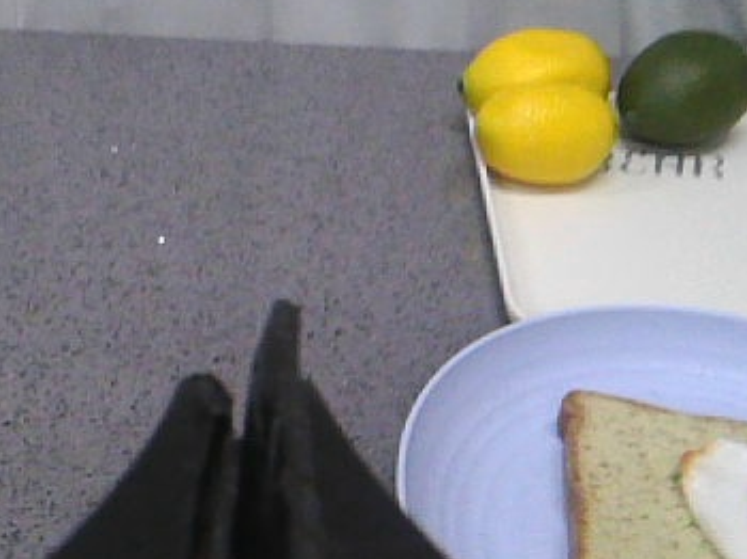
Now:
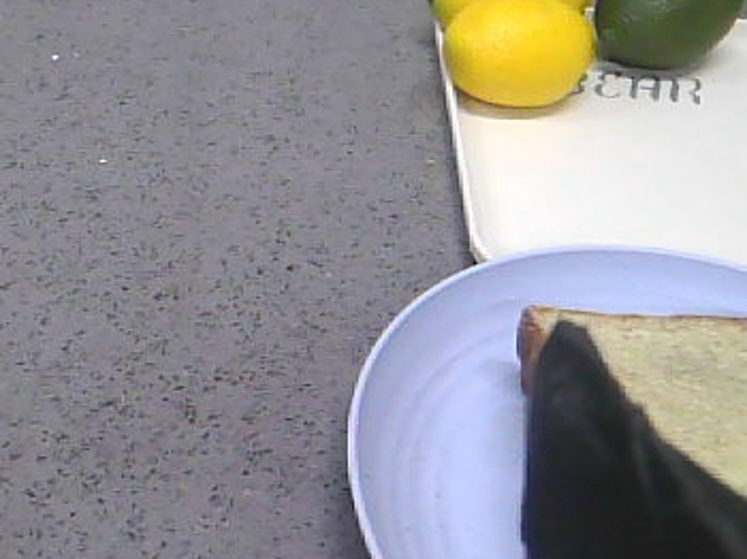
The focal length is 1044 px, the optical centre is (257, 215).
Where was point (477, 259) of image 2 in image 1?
[511, 319]
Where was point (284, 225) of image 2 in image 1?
[331, 294]
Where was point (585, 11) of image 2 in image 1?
[608, 96]
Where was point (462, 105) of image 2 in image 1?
[494, 184]
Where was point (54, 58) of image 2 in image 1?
[114, 150]
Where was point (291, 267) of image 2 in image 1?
[339, 332]
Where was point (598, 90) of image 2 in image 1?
[624, 167]
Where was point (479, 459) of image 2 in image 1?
[521, 503]
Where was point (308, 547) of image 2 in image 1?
out of view
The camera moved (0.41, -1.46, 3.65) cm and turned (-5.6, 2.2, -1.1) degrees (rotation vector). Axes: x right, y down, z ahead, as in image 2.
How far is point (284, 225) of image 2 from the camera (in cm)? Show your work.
Same point in image 1: (331, 294)
Lens distortion: small
Corrected for the turn = (331, 294) rotated by (5.6, -2.2, 1.1) degrees = (290, 193)
Parallax in y = 193 - 225 = -32 px
Pixels from centre = 193 - 215 = -22 px
Depth = (focal length · move down - pixels from centre · move ahead) / parallax = (1044 · (-1.46) - (-22) · 3.65) / (-32) = (-1524.24 - (-80.3)) / (-32) = -1443.94 / (-32) = 45.1 cm
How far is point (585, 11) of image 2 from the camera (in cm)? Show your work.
Same point in image 1: (608, 96)
Lens distortion: small
Corrected for the turn = (608, 96) rotated by (5.6, -2.2, 1.1) degrees = (572, 0)
Parallax in x = 572 - 585 = -13 px
Pixels from centre = 572 - 257 = 315 px
Depth = (focal length · move right - pixels from centre · move ahead) / parallax = (1044 · 0.41 - 315 · 3.65) / (-13) = (428.04 - 1149.75) / (-13) = -721.71 / (-13) = 55.5 cm
